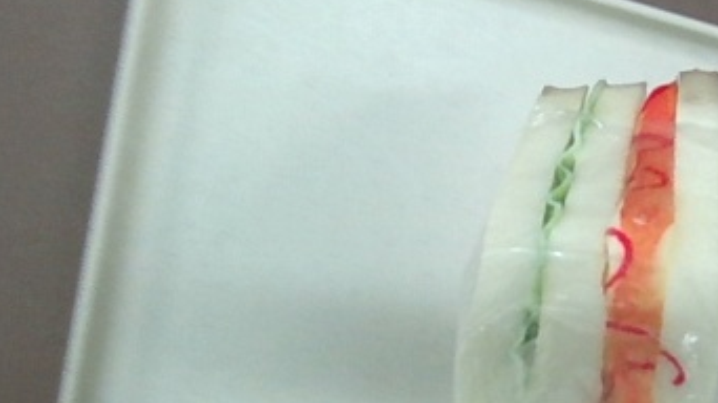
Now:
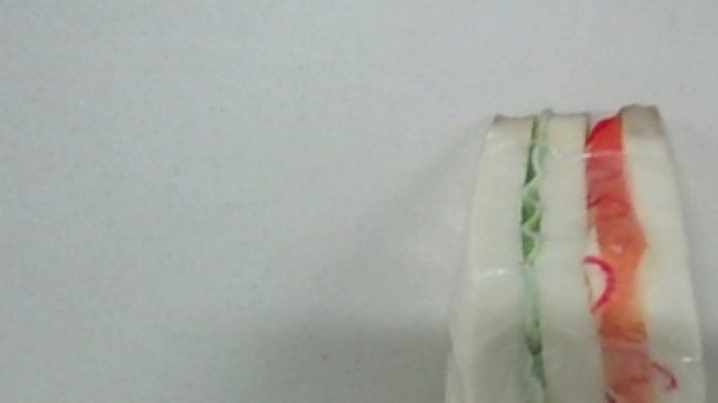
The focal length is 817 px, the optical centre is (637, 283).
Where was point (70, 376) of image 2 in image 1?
[292, 397]
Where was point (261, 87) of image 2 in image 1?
[472, 186]
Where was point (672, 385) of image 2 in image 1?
moved
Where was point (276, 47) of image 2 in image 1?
[488, 156]
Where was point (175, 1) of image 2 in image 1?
[416, 112]
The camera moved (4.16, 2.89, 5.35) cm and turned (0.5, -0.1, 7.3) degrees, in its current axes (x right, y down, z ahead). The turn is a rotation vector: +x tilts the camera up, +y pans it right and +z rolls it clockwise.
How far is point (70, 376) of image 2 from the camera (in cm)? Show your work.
In image 1: (292, 397)
Lens distortion: small
With the camera's turn undone = (292, 397) rotated by (-0.5, 0.1, -7.3) degrees = (311, 447)
Disparity in x = 311 − 70 = 241 px
Pixels from centre = 311 − 637 = -326 px
Depth = (focal length × move right − pixels from centre × move ahead) ÷ disparity = (817 × 4.16 − (-326) × 5.35) ÷ 241 = (3398.72 − (-1744.1)) ÷ 241 = 5142.82 ÷ 241 = 21.3 cm
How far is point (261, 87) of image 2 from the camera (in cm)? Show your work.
In image 1: (472, 186)
Lens distortion: small
With the camera's turn undone = (472, 186) rotated by (-0.5, 0.1, -7.3) degrees = (463, 215)
Disparity in x = 463 − 261 = 202 px
Pixels from centre = 463 − 637 = -174 px
Depth = (focal length × move right − pixels from centre × move ahead) ÷ disparity = (817 × 4.16 − (-174) × 5.35) ÷ 202 = (3398.72 − (-930.9)) ÷ 202 = 4329.62 ÷ 202 = 21.4 cm
